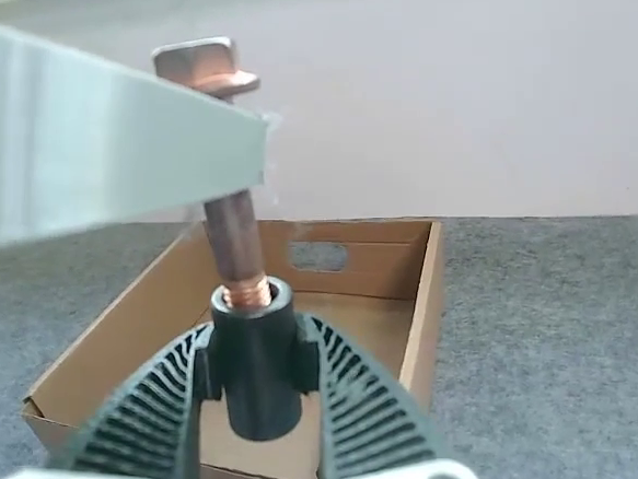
In this image, the depth of the short black cylindrical sleeve at [257, 360] is roughly one hundred eight millimetres.
Measured in 3D, the distance from the short black cylindrical sleeve at [257, 360] to the spot at pixel [195, 139] is fifty-two millimetres.
For the spot at pixel [195, 139] versus the spot at pixel [570, 478], closer to the camera is the spot at pixel [195, 139].
In camera coordinates, the spot at pixel [440, 225] has a depth of three hundred millimetres.
The estimated depth of the spot at pixel [61, 431] from the camera is two hundred forty-two millimetres.
The distance from the spot at pixel [161, 308] to the spot at pixel [570, 478] is two hundred forty-seven millimetres.
The photo places the spot at pixel [161, 308] at a depth of three hundred twenty-five millimetres.
In this image, the depth of the spot at pixel [87, 301] is roughly four hundred thirty-two millimetres.
